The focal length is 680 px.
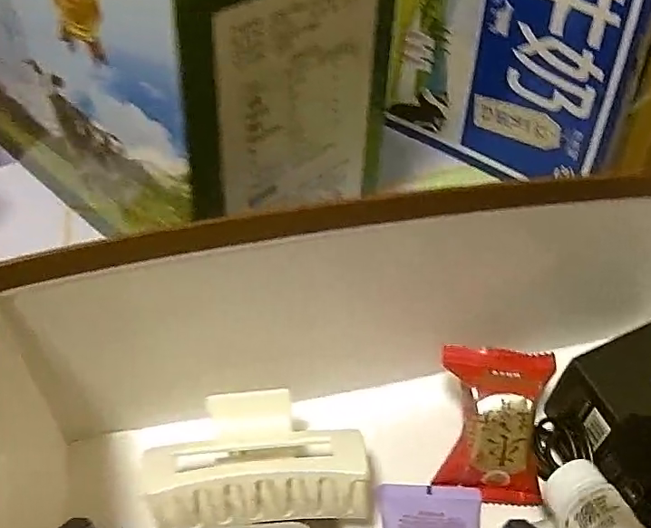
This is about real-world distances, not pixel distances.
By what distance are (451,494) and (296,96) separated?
0.606 feet

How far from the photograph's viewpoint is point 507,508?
273 millimetres

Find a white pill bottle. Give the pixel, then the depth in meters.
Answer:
(589, 513), 0.227 meters

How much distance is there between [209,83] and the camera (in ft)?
0.820

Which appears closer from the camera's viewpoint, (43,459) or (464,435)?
(43,459)

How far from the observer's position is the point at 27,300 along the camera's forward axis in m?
0.220

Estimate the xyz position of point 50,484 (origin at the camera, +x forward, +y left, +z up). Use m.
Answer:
(0.234, 0.106, -0.082)

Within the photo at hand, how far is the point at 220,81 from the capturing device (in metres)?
0.253

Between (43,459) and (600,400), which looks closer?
(43,459)

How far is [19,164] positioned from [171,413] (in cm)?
24.7

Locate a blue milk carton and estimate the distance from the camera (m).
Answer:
(535, 15), 0.352 m

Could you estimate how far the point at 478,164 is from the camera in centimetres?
44.2

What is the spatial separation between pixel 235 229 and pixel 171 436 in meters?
0.115

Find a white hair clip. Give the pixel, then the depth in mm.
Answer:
(258,482), 237 mm

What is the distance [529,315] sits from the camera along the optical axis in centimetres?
30.3

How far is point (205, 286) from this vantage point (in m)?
0.239

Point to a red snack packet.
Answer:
(489, 423)

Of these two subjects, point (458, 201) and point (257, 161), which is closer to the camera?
point (458, 201)

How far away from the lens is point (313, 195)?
0.343m

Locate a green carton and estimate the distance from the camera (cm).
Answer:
(226, 33), 24.1 cm

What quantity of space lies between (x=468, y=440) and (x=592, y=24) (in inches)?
9.09

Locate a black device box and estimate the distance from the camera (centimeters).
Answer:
(634, 369), 27.7 centimeters

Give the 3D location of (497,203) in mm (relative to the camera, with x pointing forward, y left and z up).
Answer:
(249, -64, 24)
